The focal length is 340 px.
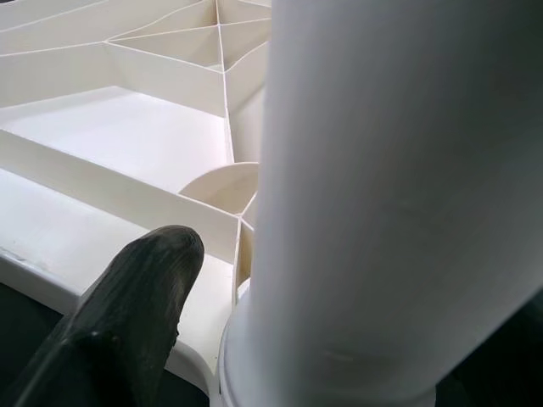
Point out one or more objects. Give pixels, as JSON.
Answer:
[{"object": "leg", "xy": [389, 195]}]

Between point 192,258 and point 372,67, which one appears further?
point 192,258

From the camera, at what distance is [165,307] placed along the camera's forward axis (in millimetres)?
64

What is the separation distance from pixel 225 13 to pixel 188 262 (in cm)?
30.6

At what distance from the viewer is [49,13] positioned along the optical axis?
0.931 ft

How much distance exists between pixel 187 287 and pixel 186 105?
189 mm

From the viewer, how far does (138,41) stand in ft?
0.848

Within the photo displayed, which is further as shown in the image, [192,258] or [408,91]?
[192,258]

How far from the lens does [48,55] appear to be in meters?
0.230

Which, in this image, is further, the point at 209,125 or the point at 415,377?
the point at 209,125

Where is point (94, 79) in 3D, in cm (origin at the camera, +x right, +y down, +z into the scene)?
(-13.0, -8.8, 25.0)

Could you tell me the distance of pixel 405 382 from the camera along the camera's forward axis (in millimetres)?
66

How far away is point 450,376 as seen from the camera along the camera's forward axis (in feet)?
0.197

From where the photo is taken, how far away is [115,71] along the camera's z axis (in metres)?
0.253

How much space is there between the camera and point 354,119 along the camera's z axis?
5.3 cm

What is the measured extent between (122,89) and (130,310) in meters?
0.239

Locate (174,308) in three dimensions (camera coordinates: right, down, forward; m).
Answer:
(-0.020, 0.022, 0.068)

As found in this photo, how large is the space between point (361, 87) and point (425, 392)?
0.202 ft
